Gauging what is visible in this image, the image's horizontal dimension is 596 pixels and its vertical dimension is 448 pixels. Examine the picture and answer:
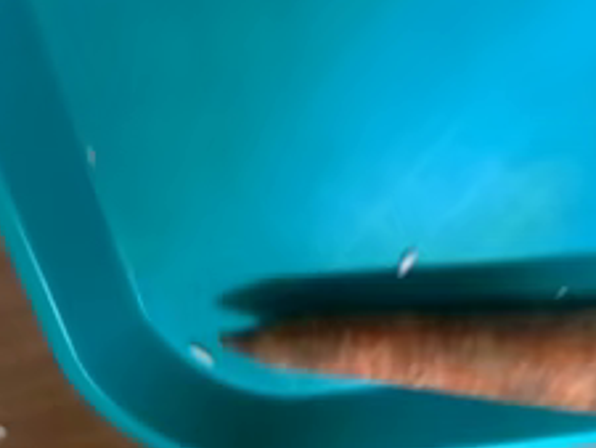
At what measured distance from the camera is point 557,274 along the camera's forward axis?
192mm

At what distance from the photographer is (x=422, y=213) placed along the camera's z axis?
0.188 meters

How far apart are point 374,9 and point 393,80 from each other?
0.015 meters

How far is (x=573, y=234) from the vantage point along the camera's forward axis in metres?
0.187

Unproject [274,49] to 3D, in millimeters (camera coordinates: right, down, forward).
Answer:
(-4, -34, 173)

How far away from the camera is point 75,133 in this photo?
187mm

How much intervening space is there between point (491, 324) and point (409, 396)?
0.032m

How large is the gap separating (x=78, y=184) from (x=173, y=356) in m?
0.048

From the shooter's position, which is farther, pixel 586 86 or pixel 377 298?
pixel 377 298

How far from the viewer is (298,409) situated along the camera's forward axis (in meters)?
0.215

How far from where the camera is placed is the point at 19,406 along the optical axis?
23.0 centimetres

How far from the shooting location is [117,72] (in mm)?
179

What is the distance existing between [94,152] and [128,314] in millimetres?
39

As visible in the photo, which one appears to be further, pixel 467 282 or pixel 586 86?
pixel 467 282

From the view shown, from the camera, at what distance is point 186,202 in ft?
0.632

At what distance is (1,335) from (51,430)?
31mm

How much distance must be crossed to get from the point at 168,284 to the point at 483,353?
0.073 metres

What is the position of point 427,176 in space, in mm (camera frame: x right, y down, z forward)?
(28, -10, 184)

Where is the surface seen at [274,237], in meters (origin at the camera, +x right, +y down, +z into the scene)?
(-0.004, 0.003, 0.195)

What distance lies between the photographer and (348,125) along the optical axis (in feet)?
0.588
